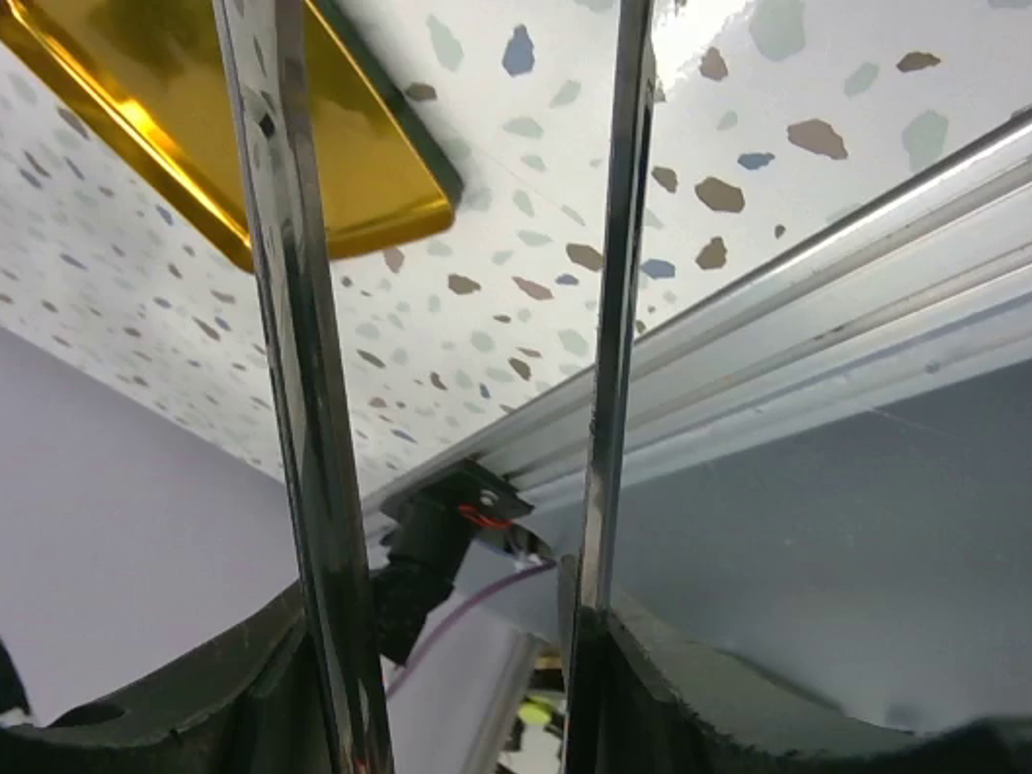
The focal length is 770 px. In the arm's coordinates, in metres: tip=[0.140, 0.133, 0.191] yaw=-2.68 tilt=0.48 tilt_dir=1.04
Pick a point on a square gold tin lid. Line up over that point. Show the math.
Square gold tin lid: pixel (133, 67)
Going straight down, the gripper lands at: (717, 6)
Offset right in the picture ≈ -0.246 m
Offset up in the picture ≈ -0.090 m
Picture right, in the arm's axes = (cos(yaw), sin(yaw)) = (cos(-2.68), sin(-2.68)) = (-0.895, -0.445)
Picture up, in the arm's axes = (-sin(yaw), cos(yaw)) = (0.445, -0.895)
Move = offset right × picture right + offset up × picture up = -0.246 × (-0.895, -0.445) + (-0.090) × (0.445, -0.895) = (0.180, 0.190) m
Goal = tip + move = (0.140, 0.133) + (0.180, 0.190) = (0.320, 0.323) m
Length of the move = √(0.180² + 0.190²) = 0.262 m
Lined up already (within 0.02 m)? 0.262 ≥ 0.02, so no
